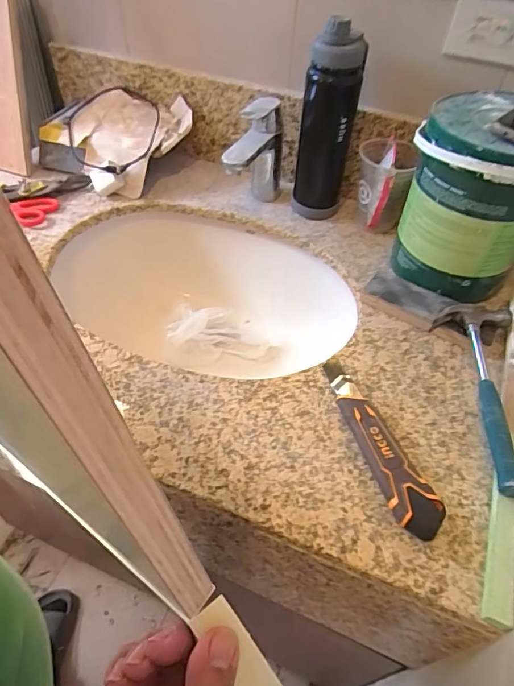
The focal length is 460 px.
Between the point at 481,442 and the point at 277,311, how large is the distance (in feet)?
1.48

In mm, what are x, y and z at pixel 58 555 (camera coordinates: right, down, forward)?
(-519, 555, 1195)

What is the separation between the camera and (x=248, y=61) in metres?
0.77

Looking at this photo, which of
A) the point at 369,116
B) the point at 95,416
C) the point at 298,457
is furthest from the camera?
the point at 369,116

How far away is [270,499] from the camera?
44.9 centimetres

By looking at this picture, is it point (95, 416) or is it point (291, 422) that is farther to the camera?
point (291, 422)

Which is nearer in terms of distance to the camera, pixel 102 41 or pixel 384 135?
pixel 384 135

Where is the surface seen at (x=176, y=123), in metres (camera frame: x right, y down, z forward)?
(-0.141, -0.384, 0.802)

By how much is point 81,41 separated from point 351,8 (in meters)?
0.48

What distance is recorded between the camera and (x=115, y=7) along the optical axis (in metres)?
0.75

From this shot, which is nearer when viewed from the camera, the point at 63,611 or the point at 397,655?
the point at 397,655

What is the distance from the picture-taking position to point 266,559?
498 mm

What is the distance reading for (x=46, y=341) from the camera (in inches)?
4.95

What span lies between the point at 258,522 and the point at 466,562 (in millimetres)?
193

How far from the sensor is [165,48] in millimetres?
792

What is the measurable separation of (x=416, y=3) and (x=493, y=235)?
324 millimetres

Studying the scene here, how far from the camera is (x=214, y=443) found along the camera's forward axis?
1.598 feet

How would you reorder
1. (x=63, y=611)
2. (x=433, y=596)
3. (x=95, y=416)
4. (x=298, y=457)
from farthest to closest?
(x=63, y=611)
(x=298, y=457)
(x=433, y=596)
(x=95, y=416)

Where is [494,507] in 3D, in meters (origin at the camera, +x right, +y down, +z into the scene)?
(0.230, 0.158, 0.442)

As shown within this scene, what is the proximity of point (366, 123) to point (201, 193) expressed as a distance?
29.4 centimetres

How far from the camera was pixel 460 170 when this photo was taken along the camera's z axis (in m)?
0.52

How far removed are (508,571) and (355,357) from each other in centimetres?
26.8

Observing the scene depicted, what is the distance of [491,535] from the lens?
0.43 metres
